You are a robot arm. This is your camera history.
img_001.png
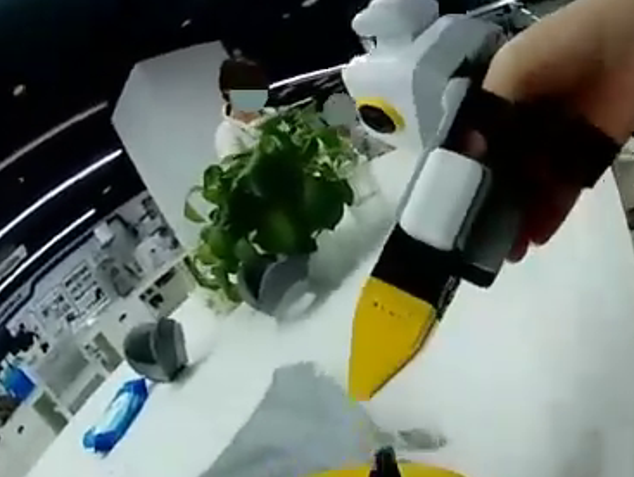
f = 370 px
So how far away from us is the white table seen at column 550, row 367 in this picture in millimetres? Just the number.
217
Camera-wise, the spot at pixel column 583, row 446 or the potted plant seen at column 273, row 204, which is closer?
spot at pixel column 583, row 446
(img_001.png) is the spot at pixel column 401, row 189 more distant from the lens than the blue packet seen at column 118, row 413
yes
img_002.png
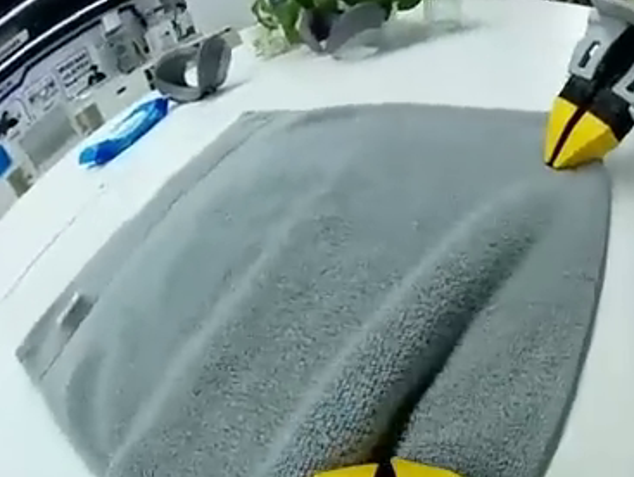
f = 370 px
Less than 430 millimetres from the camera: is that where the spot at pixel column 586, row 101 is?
yes
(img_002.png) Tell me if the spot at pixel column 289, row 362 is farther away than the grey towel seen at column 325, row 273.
no
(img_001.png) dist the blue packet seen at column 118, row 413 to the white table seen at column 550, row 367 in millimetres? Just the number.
686
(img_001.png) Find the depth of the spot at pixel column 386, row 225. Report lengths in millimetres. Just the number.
720
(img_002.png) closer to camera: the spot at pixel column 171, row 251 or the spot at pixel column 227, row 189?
spot at pixel column 171, row 251
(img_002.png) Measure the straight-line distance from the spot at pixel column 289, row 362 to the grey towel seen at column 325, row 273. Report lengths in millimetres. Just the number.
49
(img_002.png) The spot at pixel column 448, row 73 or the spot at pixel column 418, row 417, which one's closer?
spot at pixel column 418, row 417
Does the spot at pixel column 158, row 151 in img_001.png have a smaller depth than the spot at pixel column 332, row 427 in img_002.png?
no
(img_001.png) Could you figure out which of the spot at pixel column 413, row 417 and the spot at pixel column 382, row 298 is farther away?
spot at pixel column 413, row 417
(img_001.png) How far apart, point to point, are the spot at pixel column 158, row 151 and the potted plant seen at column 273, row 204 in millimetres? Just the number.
3299
